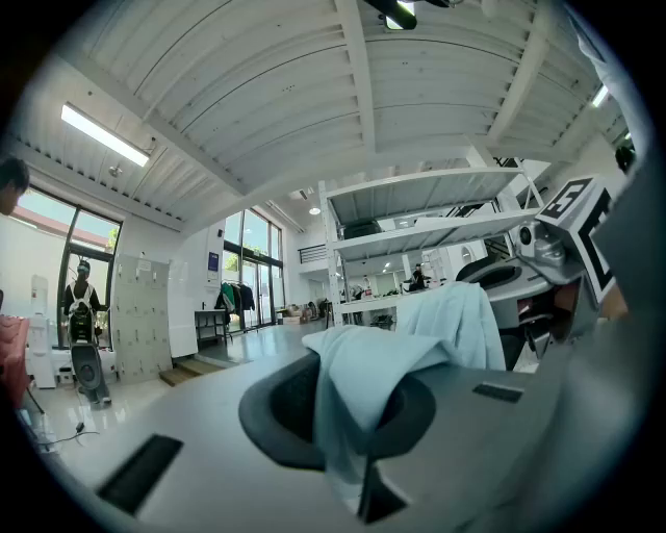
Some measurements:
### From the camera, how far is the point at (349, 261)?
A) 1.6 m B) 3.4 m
A)

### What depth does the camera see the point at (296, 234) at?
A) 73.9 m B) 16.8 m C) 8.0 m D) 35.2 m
C)

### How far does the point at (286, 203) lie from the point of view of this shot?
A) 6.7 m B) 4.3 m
A)

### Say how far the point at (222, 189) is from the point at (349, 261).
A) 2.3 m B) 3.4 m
A)

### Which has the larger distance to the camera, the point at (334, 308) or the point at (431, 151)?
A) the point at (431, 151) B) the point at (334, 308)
A)

